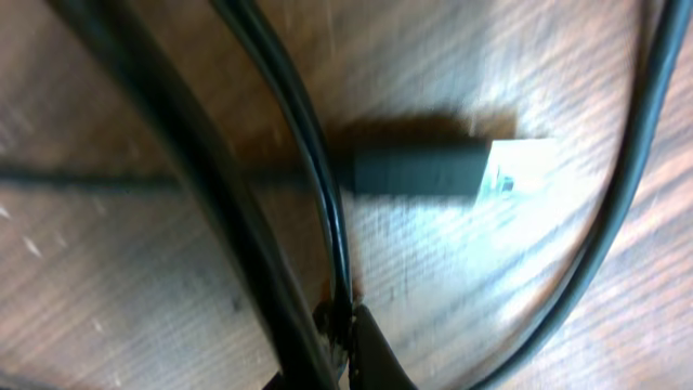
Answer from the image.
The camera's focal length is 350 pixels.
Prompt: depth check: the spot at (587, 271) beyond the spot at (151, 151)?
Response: yes

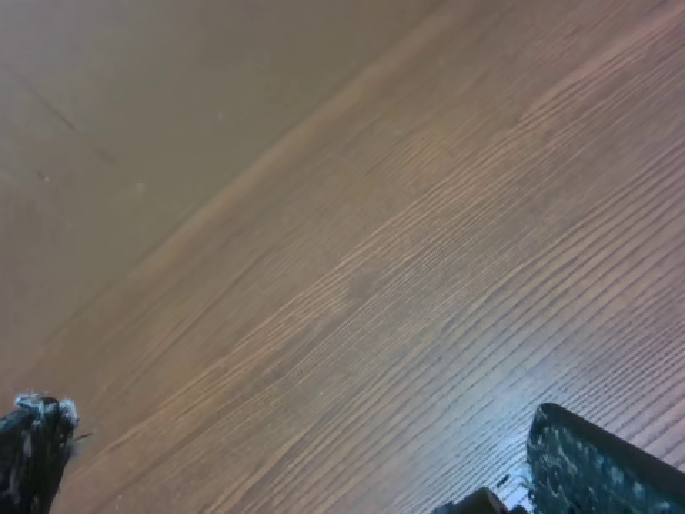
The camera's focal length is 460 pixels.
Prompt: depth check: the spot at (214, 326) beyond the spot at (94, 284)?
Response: no

